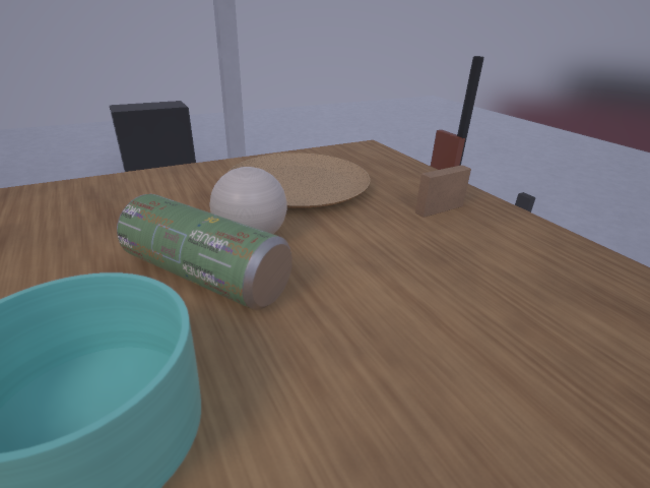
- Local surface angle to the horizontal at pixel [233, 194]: 51 degrees
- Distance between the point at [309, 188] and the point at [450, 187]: 16 centimetres
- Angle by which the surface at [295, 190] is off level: 0 degrees
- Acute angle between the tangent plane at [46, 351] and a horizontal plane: 88 degrees
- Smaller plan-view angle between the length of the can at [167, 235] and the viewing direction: 61 degrees
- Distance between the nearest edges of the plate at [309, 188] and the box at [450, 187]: 6 centimetres
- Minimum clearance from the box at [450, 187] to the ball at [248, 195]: 14 centimetres
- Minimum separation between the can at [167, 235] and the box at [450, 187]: 18 centimetres
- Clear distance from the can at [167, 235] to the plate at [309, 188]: 8 centimetres
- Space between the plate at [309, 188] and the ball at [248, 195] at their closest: 2 centimetres
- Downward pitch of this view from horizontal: 31 degrees
